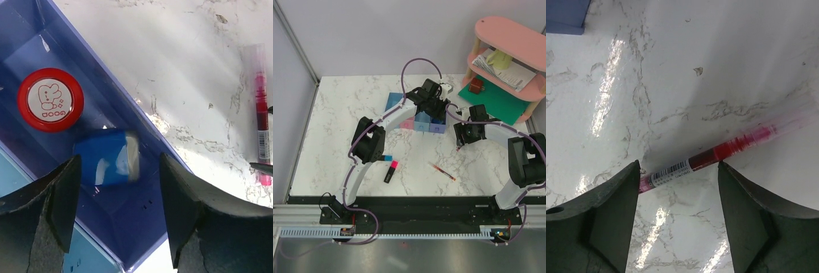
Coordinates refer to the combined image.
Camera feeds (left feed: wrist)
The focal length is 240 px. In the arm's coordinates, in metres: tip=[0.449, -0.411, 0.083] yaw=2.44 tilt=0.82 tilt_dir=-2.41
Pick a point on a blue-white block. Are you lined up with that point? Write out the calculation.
Blue-white block: pixel (106, 164)
Where the gripper would land if it went straight down: (114, 153)
Gap right in the picture ≈ -0.006 m
Gap up in the picture ≈ -0.009 m
Picture right, in the arm's axes = (cos(yaw), sin(yaw)) = (cos(2.44), sin(2.44)) = (-0.764, 0.645)
Picture up, in the arm's axes = (-sin(yaw), cos(yaw)) = (-0.645, -0.764)
Move = gap right · picture right + gap up · picture up = -0.006 · (-0.764, 0.645) + (-0.009) · (-0.645, -0.764) = (0.010, 0.003) m
Goal = tip + move = (0.449, -0.411) + (0.010, 0.003) = (0.459, -0.408) m
Distance to move = √(0.010² + 0.003²) = 0.010 m
Lined up (within 0.02 m)? 0.010 < 0.02, so yes
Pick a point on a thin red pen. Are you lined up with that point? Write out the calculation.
Thin red pen: pixel (261, 123)
Where the gripper would land if it went straight down: (114, 153)
Gap right in the picture ≈ 0.150 m
Gap up in the picture ≈ 0.018 m
Picture right, in the arm's axes = (cos(yaw), sin(yaw)) = (cos(2.44), sin(2.44)) = (-0.764, 0.645)
Picture up, in the arm's axes = (-sin(yaw), cos(yaw)) = (-0.645, -0.764)
Move = gap right · picture right + gap up · picture up = 0.150 · (-0.764, 0.645) + 0.018 · (-0.645, -0.764) = (-0.126, 0.083) m
Goal = tip + move = (0.449, -0.411) + (-0.126, 0.083) = (0.323, -0.328) m
Distance to move = √((-0.126)² + 0.083²) = 0.151 m
Lined up (within 0.02 m)? 0.151 ≥ 0.02, so no
